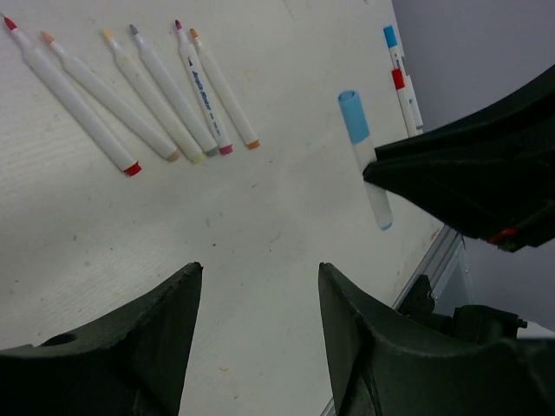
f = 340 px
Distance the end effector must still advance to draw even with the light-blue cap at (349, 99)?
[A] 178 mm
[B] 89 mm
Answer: [B] 89 mm
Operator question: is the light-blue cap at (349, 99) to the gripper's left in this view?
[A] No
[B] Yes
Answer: [A] No
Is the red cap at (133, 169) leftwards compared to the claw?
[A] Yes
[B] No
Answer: [A] Yes
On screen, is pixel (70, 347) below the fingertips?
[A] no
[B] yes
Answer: [B] yes
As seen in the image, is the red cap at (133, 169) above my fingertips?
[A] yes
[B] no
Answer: [A] yes
